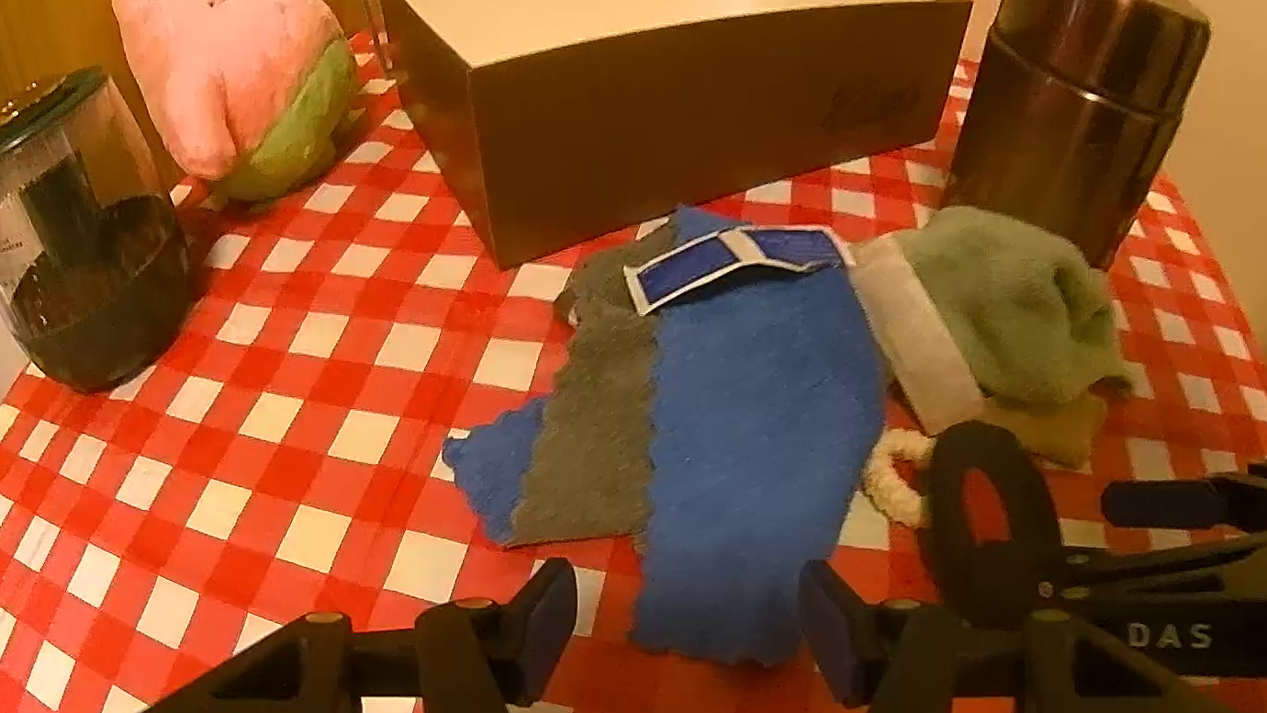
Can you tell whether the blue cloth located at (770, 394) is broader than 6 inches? no
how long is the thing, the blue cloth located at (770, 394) around 5.6 inches
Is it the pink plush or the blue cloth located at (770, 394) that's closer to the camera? The blue cloth.
